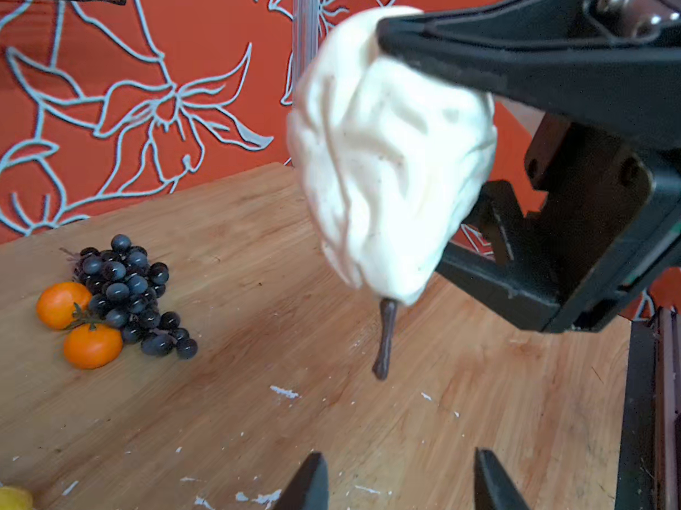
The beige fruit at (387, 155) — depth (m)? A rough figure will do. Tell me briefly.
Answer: 0.10 m.
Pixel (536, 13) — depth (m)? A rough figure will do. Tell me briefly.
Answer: 0.10 m.
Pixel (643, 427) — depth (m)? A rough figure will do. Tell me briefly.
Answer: 0.35 m.
